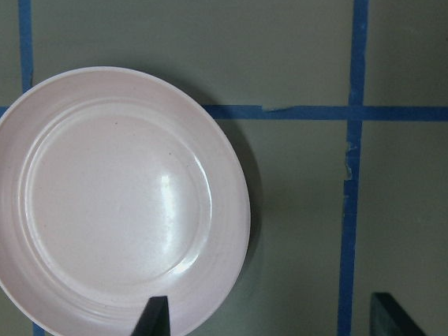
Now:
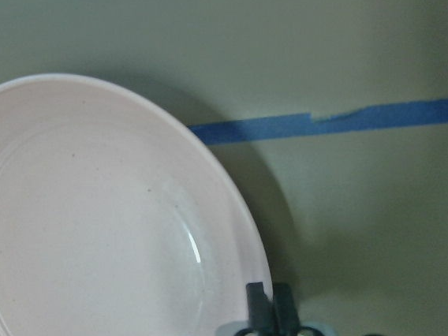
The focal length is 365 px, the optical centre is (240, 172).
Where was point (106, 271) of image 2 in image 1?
[115, 191]
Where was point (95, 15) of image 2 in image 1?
[126, 4]
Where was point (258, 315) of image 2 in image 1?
on the gripper
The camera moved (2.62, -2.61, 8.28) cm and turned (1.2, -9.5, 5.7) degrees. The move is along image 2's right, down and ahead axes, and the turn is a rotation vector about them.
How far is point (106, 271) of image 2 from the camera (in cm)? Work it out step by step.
In image 1: (115, 191)
Lens distortion: small
Without the rotation = (115, 191) rotated by (-1.2, 9.5, -5.7) degrees = (182, 207)
Shift in x = 182 - 106 = 76 px
Pixels from centre = 182 - 240 = -58 px
Depth = (focal length · move right - pixels from centre · move ahead) / shift = (365 · 2.62 - (-58) · 8.28) / 76 = (956.3 - (-480.24)) / 76 = 1436.54 / 76 = 18.9 cm
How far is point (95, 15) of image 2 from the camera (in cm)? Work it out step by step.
In image 1: (126, 4)
Lens distortion: small
Without the rotation = (126, 4) rotated by (-1.2, 9.5, -5.7) degrees = (176, 28)
Shift in x = 176 - 95 = 81 px
Pixels from centre = 176 - 240 = -64 px
Depth = (focal length · move right - pixels from centre · move ahead) / shift = (365 · 2.62 - (-64) · 8.28) / 81 = (956.3 - (-529.92)) / 81 = 1486.22 / 81 = 18.3 cm
